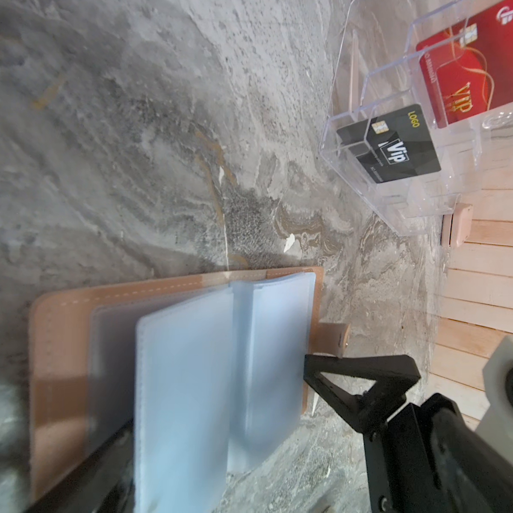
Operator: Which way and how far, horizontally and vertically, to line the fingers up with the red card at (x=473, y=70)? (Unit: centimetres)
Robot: Right by 11.7 cm and up by 10.8 cm.
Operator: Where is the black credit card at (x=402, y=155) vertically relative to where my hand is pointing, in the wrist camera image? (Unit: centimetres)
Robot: Up by 5.8 cm.
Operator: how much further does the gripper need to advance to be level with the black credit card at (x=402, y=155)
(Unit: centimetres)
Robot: Roughly 16.4 cm.
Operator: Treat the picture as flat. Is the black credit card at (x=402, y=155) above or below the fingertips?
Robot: Above.
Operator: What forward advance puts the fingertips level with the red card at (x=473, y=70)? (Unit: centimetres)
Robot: Roughly 15.5 cm.
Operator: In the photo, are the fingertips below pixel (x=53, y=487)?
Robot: No.
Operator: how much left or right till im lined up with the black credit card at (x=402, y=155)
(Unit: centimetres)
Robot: Right by 8.3 cm.
